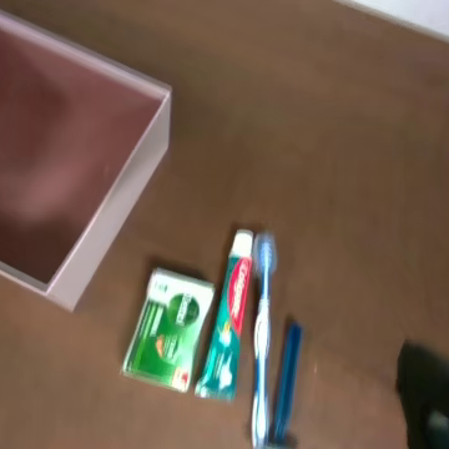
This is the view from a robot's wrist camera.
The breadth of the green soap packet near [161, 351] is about 52mm.
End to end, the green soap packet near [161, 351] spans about 90mm.
